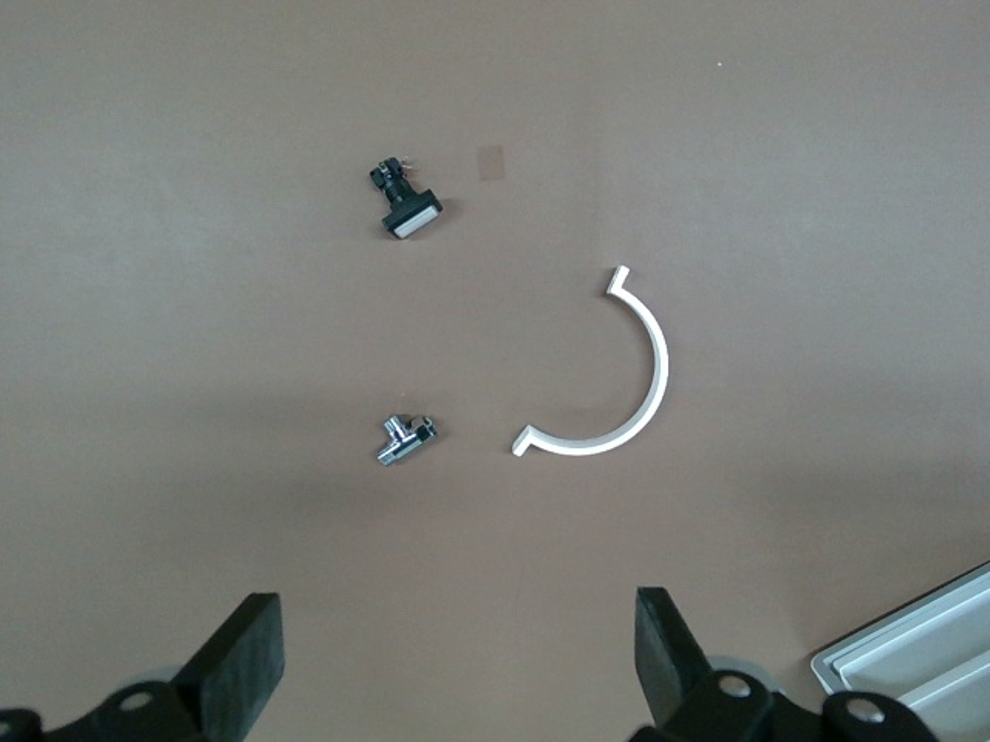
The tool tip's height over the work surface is 15.7 inches.
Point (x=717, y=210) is 0.0 inches above the work surface.
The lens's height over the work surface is 21.7 inches.
